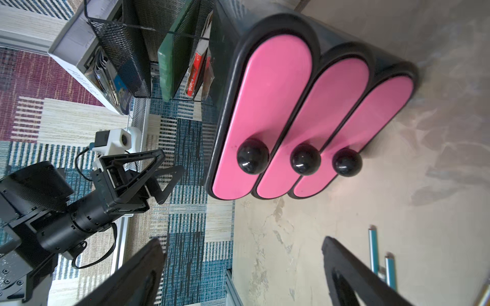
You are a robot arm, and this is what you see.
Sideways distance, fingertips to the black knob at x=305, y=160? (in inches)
2.4 in right.
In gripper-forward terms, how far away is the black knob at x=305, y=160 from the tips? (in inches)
About 3.4 in.
